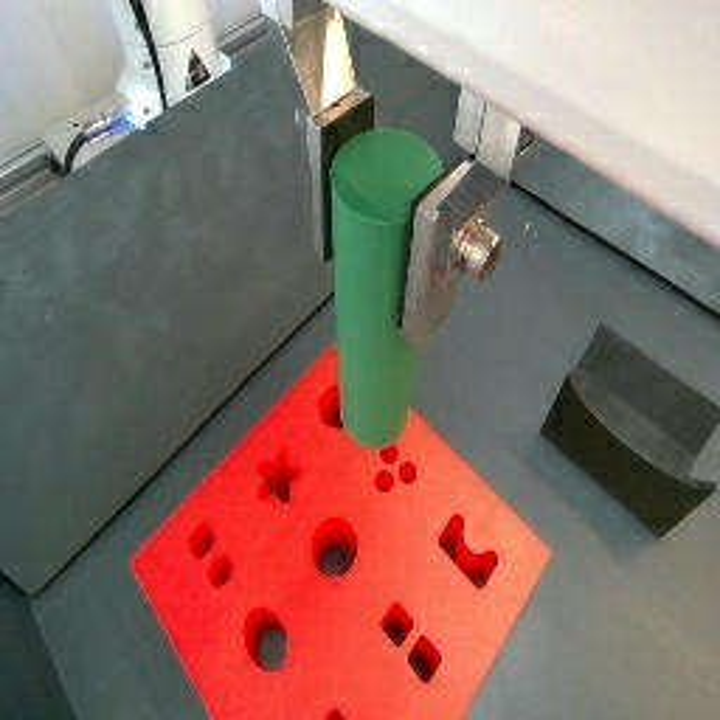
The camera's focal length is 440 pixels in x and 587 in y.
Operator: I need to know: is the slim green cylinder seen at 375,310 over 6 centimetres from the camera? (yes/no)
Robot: yes
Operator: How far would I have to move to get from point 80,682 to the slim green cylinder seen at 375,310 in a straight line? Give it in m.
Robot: Around 0.361 metres, point to point.
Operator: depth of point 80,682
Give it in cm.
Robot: 34.5 centimetres, roughly.
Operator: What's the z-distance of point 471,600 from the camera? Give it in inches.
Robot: Approximately 12.5 inches.
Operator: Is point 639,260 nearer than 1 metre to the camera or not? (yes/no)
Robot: yes
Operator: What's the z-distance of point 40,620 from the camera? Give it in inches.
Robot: About 14.5 inches from the camera.
